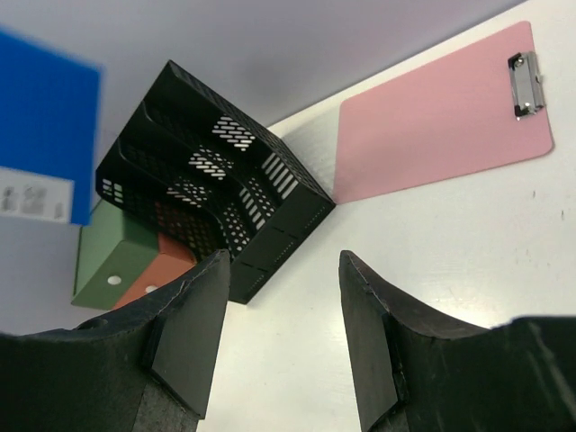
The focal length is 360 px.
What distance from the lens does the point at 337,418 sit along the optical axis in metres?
0.45

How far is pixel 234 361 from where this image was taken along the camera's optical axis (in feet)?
2.03

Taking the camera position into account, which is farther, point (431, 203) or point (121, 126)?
point (121, 126)

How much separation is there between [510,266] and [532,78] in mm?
240

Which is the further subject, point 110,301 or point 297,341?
point 110,301

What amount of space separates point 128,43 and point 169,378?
71.3 centimetres

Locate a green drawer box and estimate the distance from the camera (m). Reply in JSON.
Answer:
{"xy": [112, 256], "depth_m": 0.598}

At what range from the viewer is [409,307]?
8.6 centimetres

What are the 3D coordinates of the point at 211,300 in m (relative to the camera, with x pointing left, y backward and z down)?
(0.028, -0.118, 0.029)

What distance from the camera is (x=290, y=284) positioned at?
1.948 ft

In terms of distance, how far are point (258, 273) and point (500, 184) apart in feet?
1.25

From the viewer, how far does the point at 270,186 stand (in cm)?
71.5

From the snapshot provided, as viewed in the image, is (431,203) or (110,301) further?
(110,301)

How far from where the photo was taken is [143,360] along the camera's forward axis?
68 millimetres

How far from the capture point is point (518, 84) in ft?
1.46

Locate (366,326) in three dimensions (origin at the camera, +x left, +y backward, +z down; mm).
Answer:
(-18, -88, 28)

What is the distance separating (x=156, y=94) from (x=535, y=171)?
577mm

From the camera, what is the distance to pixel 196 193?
0.74m
